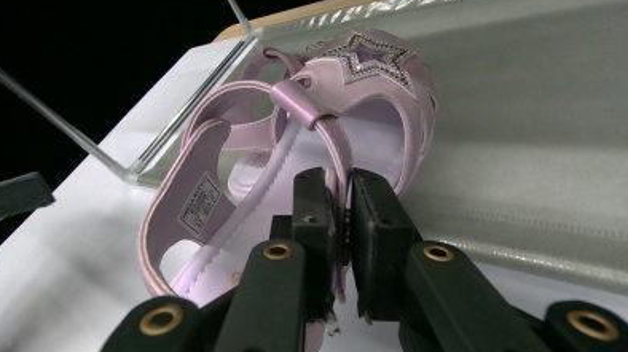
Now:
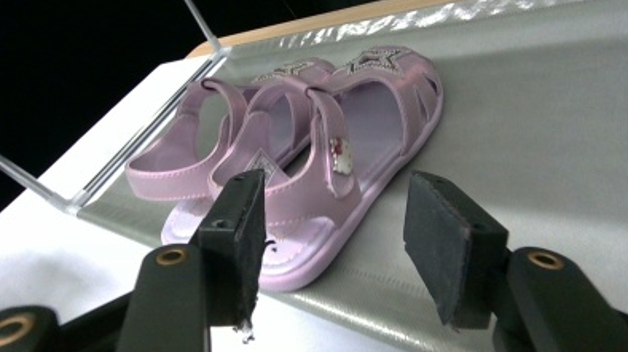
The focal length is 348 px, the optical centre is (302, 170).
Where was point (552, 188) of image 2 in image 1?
[569, 126]
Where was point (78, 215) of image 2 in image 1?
[139, 181]
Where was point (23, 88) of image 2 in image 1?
[57, 77]
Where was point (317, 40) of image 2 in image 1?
[347, 18]
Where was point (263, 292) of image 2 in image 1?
hidden
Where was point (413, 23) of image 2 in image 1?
out of view
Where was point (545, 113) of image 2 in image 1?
[564, 68]
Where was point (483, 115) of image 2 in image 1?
[508, 73]
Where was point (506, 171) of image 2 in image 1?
[529, 116]
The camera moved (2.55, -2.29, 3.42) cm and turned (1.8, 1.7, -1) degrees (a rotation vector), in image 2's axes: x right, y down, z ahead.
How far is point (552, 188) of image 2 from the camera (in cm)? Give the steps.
Same point in image 1: (569, 126)
Lens distortion: small
Without the rotation = (569, 126) rotated by (-1.8, -1.7, 1) degrees = (553, 142)
Shift in y = 142 − 188 = -46 px
Pixels from centre = 142 − 170 = -28 px
Depth = (focal length × move down − pixels from centre × move ahead) ÷ shift = (348 × (-2.29) − (-28) × 3.42) ÷ (-46) = (-796.92 − (-95.76)) ÷ (-46) = -701.16 ÷ (-46) = 15.2 cm
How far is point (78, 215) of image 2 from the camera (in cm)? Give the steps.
Same point in image 1: (139, 181)
Lens distortion: small
Without the rotation = (139, 181) rotated by (-1.8, -1.7, 1) degrees = (126, 189)
Shift in x = 126 − 78 = 48 px
Pixels from centre = 126 − 302 = -176 px
Depth = (focal length × move right − pixels from centre × move ahead) ÷ shift = (348 × 2.55 − (-176) × 3.42) ÷ 48 = (887.4 − (-601.92)) ÷ 48 = 1489.32 ÷ 48 = 31.0 cm
